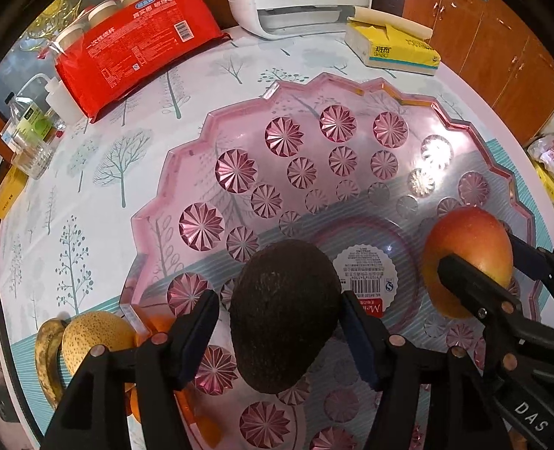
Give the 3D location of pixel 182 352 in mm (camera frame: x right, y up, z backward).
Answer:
(-34, -45, -67)

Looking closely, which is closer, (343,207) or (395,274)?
(395,274)

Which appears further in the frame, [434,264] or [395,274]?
[395,274]

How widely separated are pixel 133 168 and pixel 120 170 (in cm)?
2.2

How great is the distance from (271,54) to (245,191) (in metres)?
0.28

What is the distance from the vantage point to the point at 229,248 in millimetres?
142

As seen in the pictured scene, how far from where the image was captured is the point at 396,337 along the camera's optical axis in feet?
0.23

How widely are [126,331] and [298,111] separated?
0.646 feet

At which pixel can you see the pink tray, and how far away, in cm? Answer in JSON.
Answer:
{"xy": [174, 194], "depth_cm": 12.2}

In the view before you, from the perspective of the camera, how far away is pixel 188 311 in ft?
0.37

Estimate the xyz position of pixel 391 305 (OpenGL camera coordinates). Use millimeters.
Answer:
(84, -57, -143)

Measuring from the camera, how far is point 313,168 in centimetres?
16.6

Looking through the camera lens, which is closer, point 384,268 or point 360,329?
point 360,329

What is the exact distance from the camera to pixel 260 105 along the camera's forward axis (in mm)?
142

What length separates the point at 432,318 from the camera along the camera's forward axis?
0.432 feet

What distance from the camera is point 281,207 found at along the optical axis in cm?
16.3

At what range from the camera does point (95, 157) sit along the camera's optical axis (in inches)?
9.47

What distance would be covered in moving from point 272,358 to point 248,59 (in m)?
0.38
